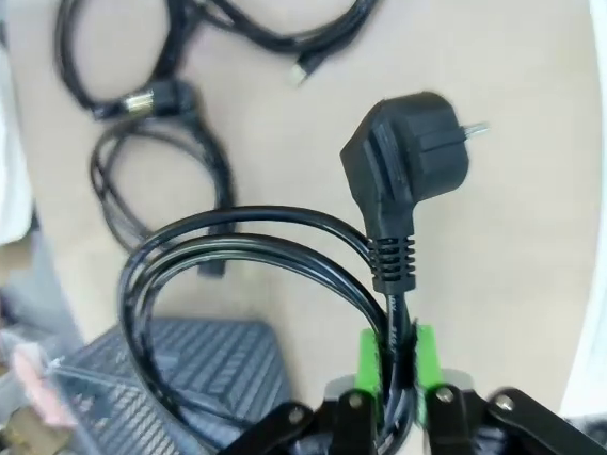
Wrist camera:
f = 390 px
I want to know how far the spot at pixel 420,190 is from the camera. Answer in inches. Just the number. 4.5
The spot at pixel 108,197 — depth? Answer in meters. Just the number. 0.360
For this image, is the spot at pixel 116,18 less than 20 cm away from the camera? no
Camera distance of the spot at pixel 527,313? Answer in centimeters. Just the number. 29.6
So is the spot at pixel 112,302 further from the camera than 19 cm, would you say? yes
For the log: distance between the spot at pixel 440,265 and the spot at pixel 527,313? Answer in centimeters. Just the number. 9.6
